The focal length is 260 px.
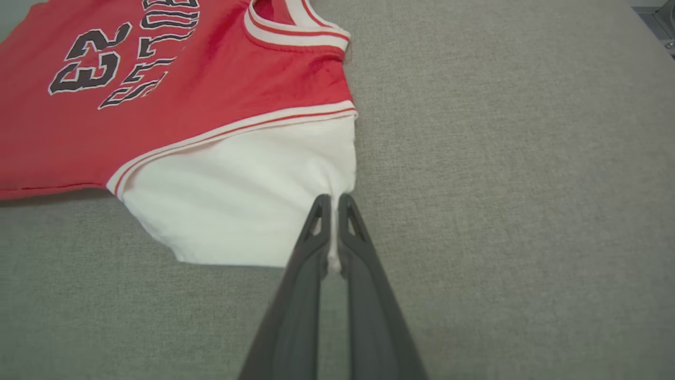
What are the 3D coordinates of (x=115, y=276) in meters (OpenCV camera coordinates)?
(-0.148, 0.061, 0.168)

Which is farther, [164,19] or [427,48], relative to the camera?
[164,19]

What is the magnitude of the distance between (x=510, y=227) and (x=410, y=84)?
12.0 centimetres

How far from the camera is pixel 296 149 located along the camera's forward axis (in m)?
0.17

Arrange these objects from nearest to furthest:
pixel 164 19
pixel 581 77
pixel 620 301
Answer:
pixel 620 301, pixel 581 77, pixel 164 19

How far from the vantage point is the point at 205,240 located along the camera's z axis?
0.530 feet

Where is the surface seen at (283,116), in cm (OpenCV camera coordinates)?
(-3.7, -5.0, 18.4)

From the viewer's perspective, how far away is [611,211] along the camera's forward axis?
152 millimetres

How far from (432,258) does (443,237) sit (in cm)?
1.5

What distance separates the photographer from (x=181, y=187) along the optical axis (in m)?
0.16

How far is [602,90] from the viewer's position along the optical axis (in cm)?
18.2

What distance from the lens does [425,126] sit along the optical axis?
18.0 cm

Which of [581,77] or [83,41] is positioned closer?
[581,77]

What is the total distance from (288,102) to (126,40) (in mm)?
184

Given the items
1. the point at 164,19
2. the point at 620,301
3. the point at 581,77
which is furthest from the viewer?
the point at 164,19

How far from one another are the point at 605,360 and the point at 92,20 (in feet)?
1.62

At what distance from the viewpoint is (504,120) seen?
0.18 meters

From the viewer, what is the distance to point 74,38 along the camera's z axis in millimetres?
243

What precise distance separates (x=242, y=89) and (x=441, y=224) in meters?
0.17

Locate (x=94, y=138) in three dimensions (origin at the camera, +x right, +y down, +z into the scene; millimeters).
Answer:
(-188, -38, 194)

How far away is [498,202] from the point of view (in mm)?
160

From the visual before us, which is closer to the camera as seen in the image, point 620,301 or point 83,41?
point 620,301

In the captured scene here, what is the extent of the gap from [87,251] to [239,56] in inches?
7.24
